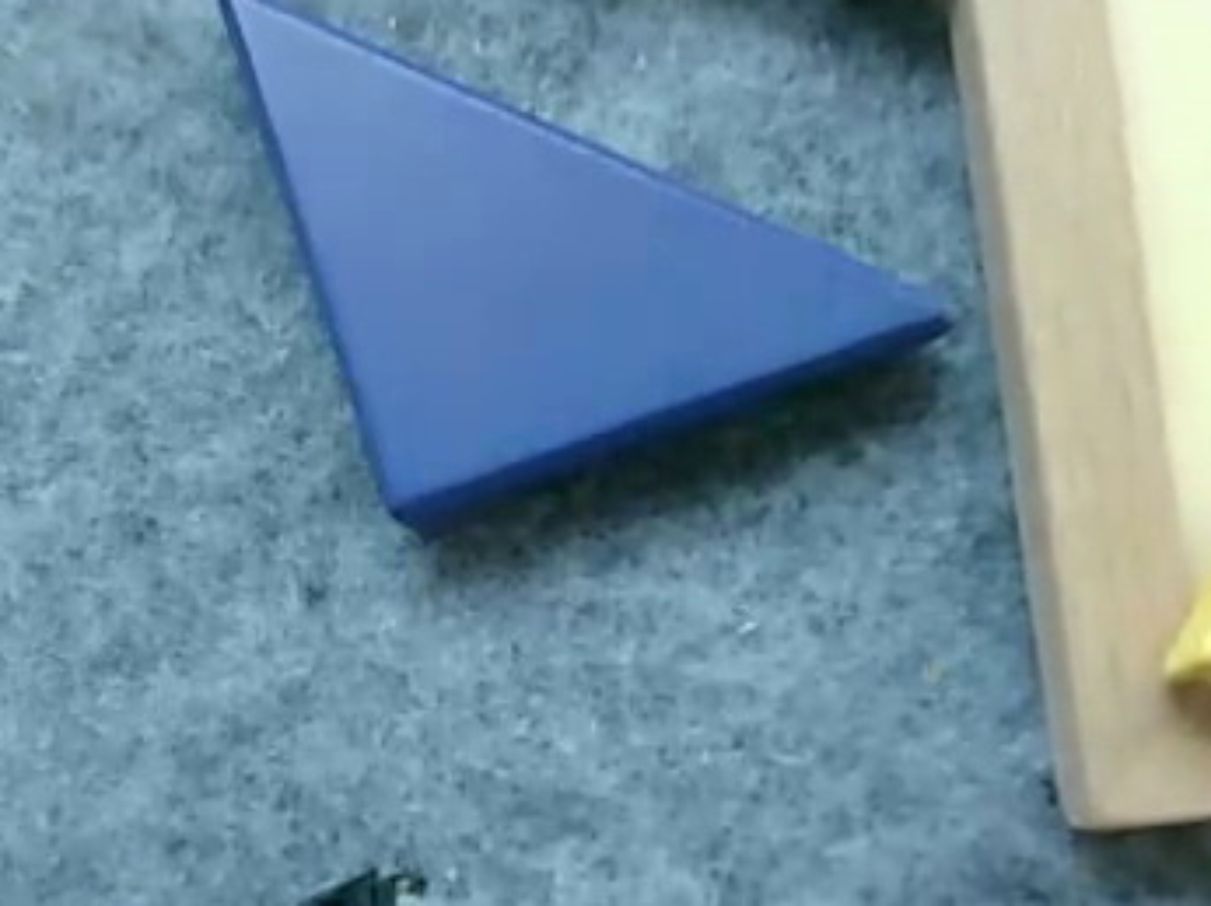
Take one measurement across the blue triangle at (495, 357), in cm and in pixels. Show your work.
True span ≈ 3.3 cm
Endpoints: (419, 530), (591, 143)
Apparent span = √((591 − 419)² + (530 − 143)²) = 424 px
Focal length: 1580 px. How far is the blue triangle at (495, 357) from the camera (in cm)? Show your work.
Depth = focal length × true span ÷ apparent span = 1580 × 3.3 ÷ 424 = 12.3 cm
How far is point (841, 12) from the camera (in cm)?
13.2
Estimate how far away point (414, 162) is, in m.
0.126
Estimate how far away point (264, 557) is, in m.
0.136
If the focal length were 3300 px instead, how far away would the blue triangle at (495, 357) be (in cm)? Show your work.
Depth = focal length × true span ÷ apparent span = 3300 × 3.3 ÷ 424 = 25.7 cm
